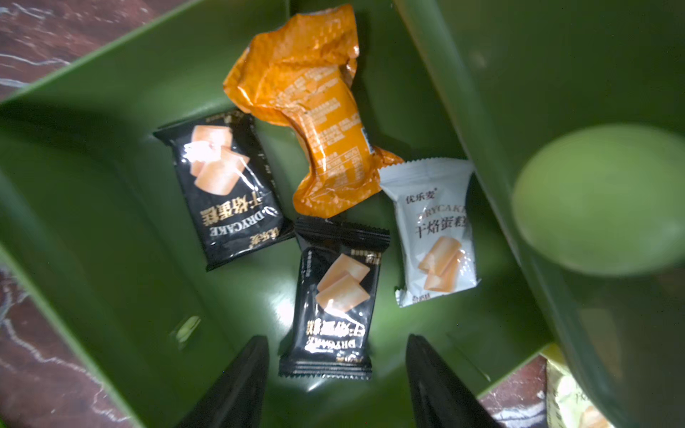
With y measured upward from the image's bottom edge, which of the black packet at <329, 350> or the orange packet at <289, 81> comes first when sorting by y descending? The orange packet
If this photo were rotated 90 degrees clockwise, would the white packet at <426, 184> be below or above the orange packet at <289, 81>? Below
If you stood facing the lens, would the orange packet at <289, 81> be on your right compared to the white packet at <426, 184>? Yes
